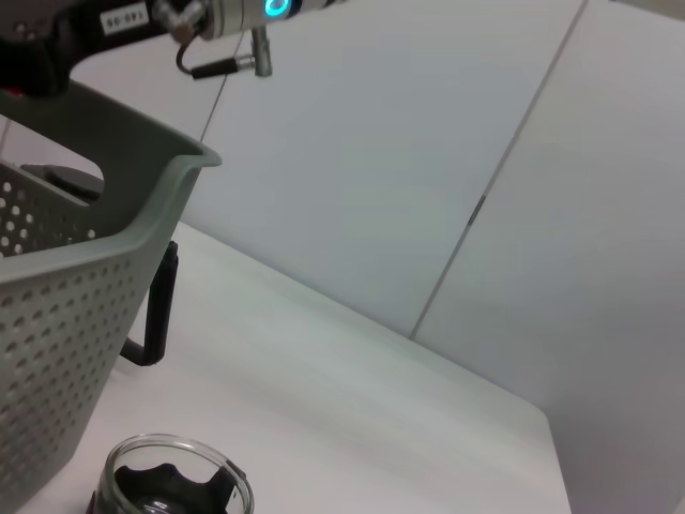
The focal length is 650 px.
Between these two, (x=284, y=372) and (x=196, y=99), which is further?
(x=196, y=99)

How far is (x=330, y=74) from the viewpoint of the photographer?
0.878 m

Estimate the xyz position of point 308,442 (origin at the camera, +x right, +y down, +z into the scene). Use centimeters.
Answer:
(-2.0, 14.0, 50.5)

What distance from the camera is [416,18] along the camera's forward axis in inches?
33.14

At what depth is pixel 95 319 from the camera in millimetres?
288

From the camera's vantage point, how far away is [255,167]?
0.922 metres

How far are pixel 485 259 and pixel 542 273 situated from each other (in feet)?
0.240

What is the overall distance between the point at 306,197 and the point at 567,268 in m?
0.359

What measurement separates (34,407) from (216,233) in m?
0.687

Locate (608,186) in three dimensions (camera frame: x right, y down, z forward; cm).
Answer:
(33.8, -9.3, 81.4)

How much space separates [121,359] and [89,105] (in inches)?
8.03

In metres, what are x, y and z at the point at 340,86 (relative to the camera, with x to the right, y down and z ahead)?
(0.008, -0.236, 0.877)

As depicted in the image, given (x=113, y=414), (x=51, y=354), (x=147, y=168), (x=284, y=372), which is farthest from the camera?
(x=284, y=372)

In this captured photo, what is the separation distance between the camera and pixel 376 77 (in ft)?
2.836

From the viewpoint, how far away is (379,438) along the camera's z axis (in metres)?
0.566

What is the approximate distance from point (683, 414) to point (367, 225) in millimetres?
468

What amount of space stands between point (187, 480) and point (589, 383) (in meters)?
0.646

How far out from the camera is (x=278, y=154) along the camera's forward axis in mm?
911

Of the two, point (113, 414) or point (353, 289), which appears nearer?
point (113, 414)

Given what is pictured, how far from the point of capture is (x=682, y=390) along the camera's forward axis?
32.50 inches

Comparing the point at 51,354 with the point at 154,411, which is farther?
the point at 154,411

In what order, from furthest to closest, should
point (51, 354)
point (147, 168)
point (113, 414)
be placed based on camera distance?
1. point (113, 414)
2. point (147, 168)
3. point (51, 354)

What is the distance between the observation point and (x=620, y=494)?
862 millimetres
